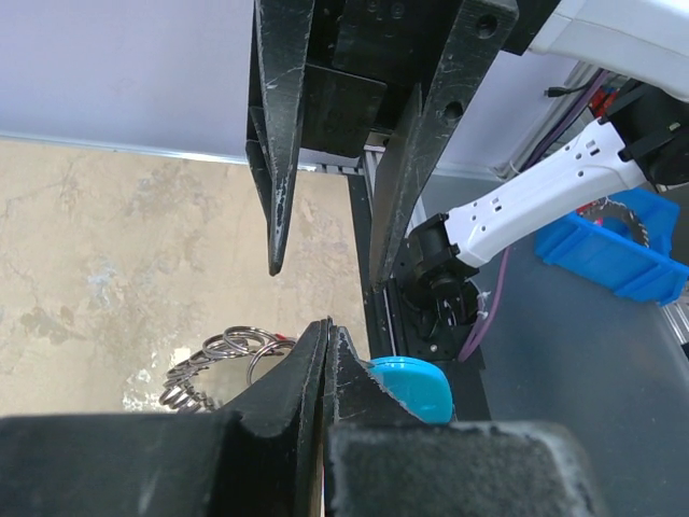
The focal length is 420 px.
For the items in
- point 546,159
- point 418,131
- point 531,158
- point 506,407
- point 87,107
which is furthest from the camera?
point 531,158

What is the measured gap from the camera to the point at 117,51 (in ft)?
1.859

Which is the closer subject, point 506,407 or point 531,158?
point 506,407

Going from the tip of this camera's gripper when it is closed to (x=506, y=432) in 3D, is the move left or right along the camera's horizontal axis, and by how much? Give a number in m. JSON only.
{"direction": "right", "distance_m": 0.021}

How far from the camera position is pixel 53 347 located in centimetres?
46.9

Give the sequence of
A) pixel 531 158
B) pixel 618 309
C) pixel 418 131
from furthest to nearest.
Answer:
1. pixel 531 158
2. pixel 618 309
3. pixel 418 131

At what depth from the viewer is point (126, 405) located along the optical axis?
0.457 meters

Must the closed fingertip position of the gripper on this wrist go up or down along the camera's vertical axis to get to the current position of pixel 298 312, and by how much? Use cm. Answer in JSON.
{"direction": "down", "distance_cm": 4.5}

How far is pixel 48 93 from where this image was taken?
606 mm

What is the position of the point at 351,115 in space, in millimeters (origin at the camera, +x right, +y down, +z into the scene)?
(0, -70, 200)

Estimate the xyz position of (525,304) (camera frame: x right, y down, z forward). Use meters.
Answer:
(0.279, 0.068, 0.668)

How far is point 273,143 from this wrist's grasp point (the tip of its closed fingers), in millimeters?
75

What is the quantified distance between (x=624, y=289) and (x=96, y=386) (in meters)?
0.793

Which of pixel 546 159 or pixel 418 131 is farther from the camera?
pixel 546 159

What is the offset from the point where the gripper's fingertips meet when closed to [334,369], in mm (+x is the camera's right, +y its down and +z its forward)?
(4, 1, -50)

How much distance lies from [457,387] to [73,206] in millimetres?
576

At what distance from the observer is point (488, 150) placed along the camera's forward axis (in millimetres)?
790

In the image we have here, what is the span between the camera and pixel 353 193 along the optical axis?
71.7 centimetres

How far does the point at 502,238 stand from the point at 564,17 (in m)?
0.247

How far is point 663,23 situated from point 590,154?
14.3 centimetres

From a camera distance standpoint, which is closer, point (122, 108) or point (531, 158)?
point (122, 108)

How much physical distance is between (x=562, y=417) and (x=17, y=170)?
82.9 centimetres

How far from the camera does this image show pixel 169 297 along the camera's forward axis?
535mm

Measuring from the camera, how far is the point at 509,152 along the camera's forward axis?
80.0 centimetres

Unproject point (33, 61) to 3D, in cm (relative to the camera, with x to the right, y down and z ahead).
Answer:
(-43.4, -27.3, 56.7)

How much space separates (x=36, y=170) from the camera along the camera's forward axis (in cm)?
58.4

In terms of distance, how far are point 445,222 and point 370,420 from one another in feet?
1.500
